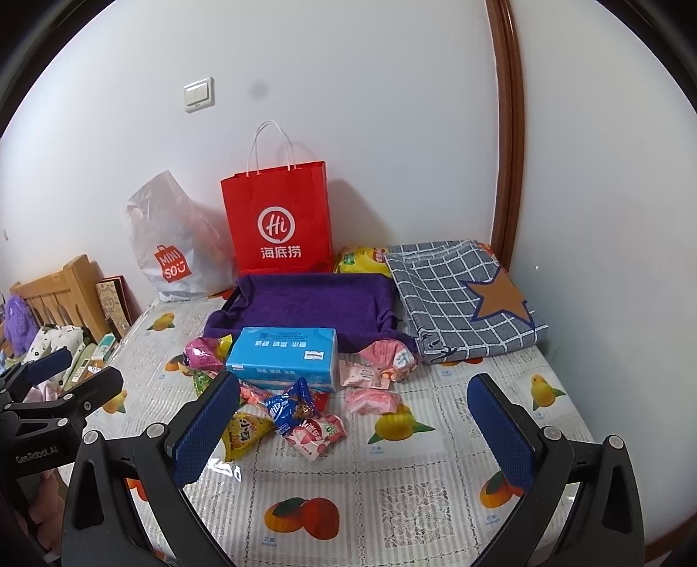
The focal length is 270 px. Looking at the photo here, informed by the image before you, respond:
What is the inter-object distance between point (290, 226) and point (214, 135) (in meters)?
0.341

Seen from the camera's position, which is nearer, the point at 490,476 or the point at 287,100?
the point at 490,476

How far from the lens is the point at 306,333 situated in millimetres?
391

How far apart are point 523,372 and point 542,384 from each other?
1.60 inches

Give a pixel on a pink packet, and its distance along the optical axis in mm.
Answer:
(373, 401), 324 mm

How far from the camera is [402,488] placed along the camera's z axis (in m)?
0.244

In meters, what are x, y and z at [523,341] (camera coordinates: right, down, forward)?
(0.300, 0.078, 0.403)

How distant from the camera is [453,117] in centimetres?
53.0

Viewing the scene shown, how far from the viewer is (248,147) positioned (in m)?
0.554

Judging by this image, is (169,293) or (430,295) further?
(169,293)

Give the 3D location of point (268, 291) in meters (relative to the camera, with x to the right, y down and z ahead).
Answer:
(-0.197, -0.012, 0.598)

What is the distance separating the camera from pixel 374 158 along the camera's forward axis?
1.935ft

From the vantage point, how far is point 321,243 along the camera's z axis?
0.568m

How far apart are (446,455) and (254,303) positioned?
0.475m

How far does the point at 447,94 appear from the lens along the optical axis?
49.7cm

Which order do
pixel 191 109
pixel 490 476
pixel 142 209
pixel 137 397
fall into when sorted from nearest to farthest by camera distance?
pixel 490 476 → pixel 137 397 → pixel 142 209 → pixel 191 109

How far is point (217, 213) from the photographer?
63.6 centimetres

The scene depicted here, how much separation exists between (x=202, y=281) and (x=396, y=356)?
1.585 ft
